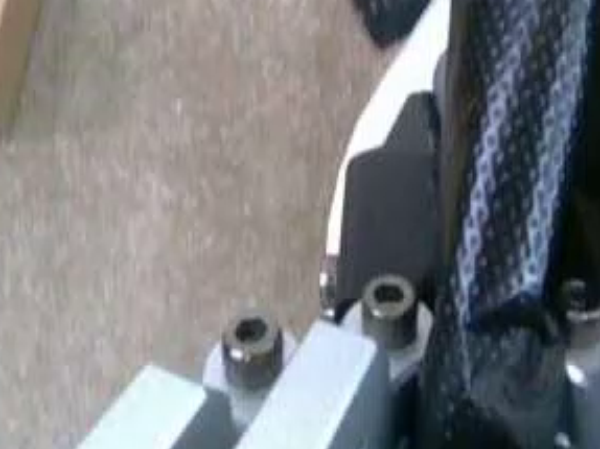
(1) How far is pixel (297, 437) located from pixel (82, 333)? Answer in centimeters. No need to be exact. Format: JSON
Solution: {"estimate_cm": 36}
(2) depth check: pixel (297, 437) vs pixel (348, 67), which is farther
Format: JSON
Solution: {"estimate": "pixel (348, 67)"}
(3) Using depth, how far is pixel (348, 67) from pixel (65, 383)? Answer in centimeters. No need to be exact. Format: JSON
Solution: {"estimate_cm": 23}
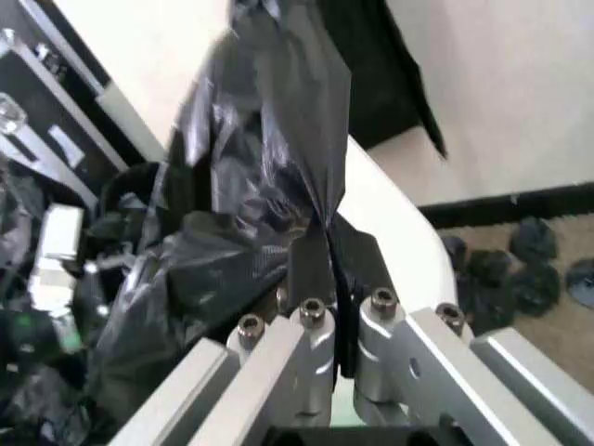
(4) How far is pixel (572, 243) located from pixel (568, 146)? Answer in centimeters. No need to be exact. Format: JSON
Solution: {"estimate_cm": 12}
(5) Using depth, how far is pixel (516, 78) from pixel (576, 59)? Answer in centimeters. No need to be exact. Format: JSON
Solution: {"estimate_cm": 6}
